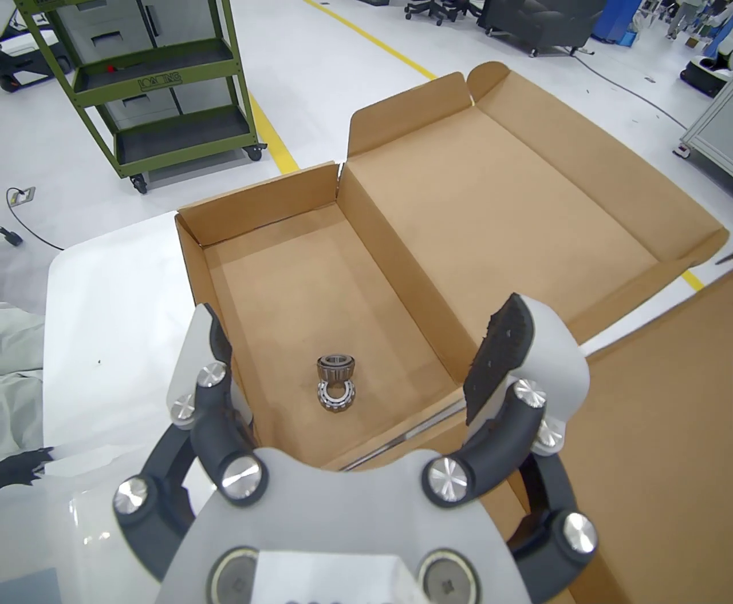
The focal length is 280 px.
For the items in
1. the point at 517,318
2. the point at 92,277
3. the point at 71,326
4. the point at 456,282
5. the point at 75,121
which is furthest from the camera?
the point at 75,121

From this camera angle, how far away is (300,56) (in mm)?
2204

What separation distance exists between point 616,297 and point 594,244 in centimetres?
5.9

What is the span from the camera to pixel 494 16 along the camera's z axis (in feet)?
8.044

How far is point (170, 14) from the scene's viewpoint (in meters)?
1.059

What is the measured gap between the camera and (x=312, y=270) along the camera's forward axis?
353 mm

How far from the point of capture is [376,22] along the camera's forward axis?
2.697 meters

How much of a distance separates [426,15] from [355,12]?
792 millimetres

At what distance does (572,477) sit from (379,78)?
99.73 inches

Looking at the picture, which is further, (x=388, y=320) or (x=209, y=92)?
(x=209, y=92)

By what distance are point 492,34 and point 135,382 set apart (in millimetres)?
3964

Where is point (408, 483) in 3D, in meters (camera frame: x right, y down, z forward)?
(0.012, 0.042, 0.058)

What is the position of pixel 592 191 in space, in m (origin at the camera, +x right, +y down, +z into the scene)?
(0.260, -0.107, 0.279)

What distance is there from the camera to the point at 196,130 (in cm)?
135.9

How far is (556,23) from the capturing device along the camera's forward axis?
2150 millimetres

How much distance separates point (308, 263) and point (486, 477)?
0.320 meters

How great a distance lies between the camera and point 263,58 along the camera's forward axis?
7.160ft

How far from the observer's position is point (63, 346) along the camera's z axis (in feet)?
1.002

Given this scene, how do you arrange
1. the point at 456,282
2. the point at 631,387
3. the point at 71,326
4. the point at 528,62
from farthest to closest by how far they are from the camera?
the point at 528,62 > the point at 71,326 > the point at 456,282 > the point at 631,387

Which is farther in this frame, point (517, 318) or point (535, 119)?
point (535, 119)

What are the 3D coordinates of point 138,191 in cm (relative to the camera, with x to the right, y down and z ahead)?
(-104.7, -47.5, 129.9)

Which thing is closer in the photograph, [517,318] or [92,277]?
[517,318]

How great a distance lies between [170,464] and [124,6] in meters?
1.711
